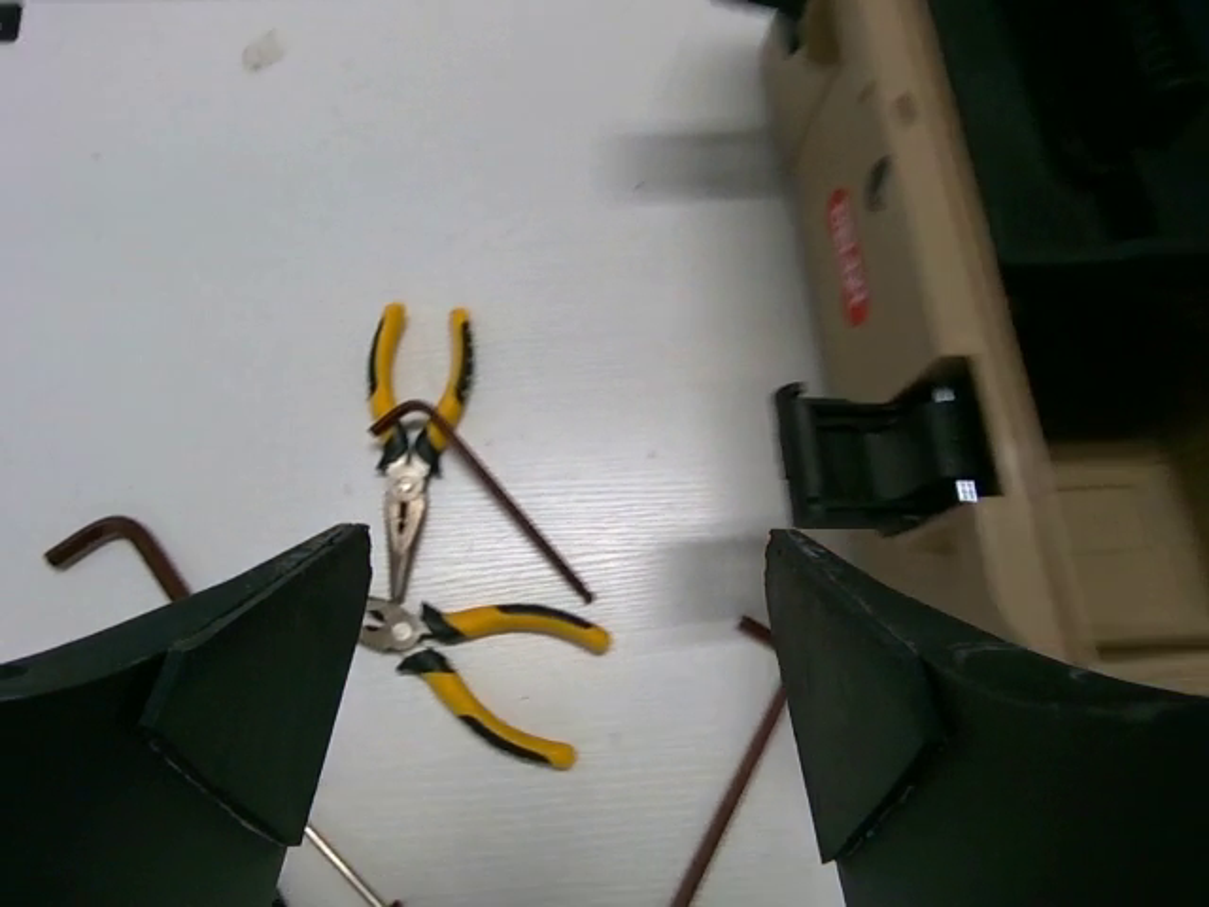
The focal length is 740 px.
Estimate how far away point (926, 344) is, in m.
0.262
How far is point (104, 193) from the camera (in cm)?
44.1
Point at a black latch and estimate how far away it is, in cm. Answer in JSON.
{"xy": [883, 467], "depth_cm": 28.0}
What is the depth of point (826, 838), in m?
0.112
